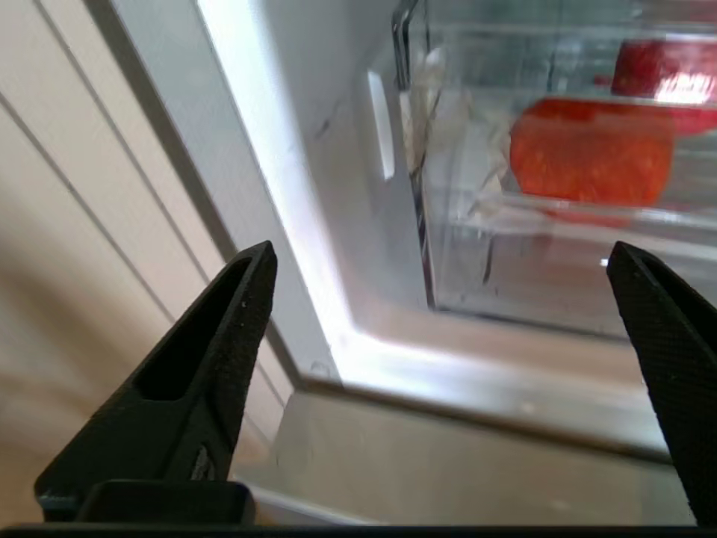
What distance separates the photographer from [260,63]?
14.8 centimetres

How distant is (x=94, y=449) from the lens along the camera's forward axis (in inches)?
2.69

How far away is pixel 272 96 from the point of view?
15.6 cm

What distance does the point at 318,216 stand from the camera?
0.20 metres

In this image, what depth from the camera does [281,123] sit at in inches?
6.40

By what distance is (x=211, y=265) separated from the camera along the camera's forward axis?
0.27 meters

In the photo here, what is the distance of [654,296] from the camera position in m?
0.10
